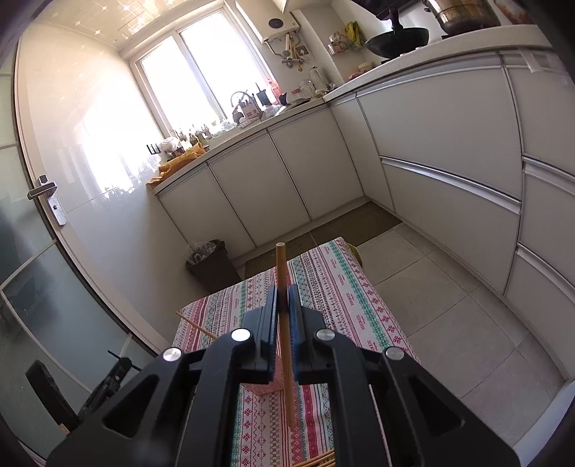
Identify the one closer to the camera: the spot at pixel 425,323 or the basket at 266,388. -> the basket at 266,388
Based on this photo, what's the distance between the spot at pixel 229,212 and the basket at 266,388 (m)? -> 1.142 m
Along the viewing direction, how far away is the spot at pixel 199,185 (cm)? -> 125.1 cm
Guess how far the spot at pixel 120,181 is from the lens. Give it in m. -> 0.900 m
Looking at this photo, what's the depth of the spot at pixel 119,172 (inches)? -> 35.7 in
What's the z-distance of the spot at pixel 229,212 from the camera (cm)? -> 135.2 cm
